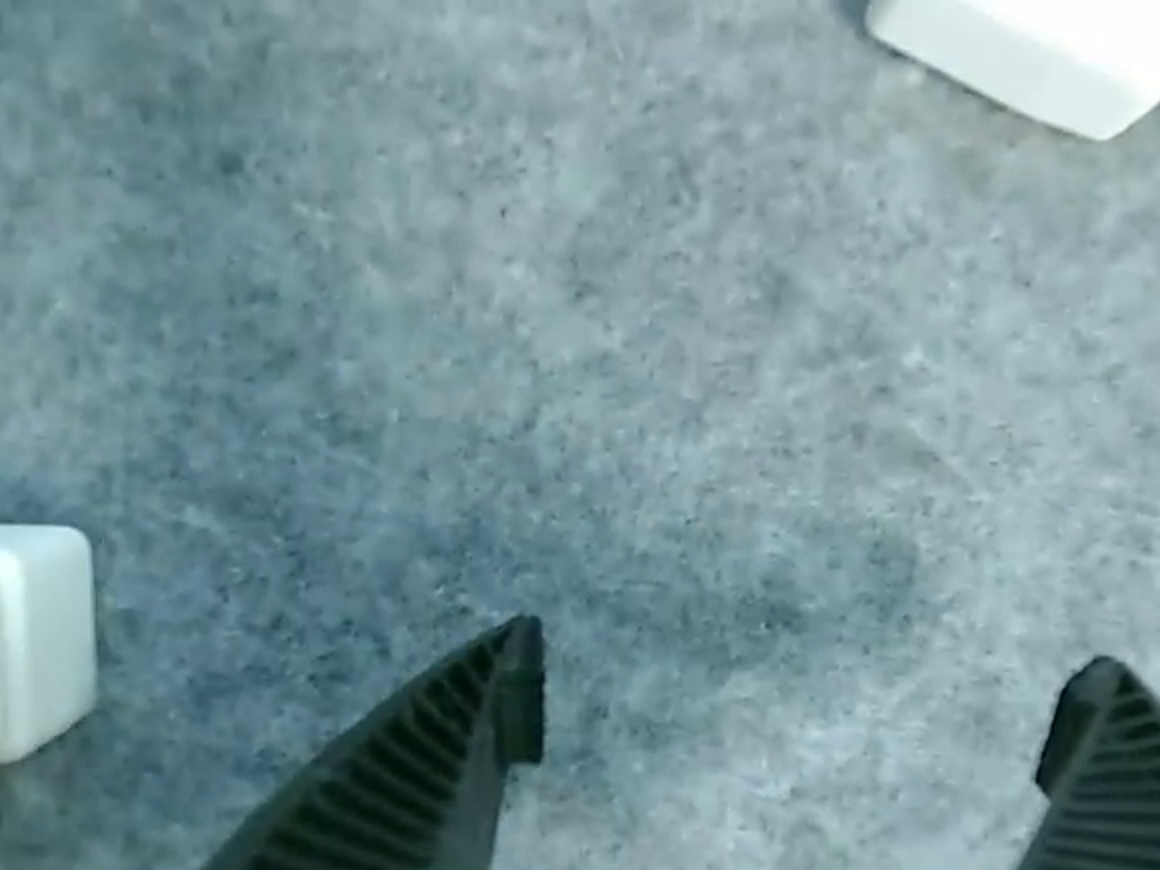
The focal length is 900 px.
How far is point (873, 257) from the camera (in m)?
0.15
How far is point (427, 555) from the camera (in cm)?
14.1
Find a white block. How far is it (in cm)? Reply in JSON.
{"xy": [19, 643], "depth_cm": 12.1}
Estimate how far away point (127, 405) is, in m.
0.14
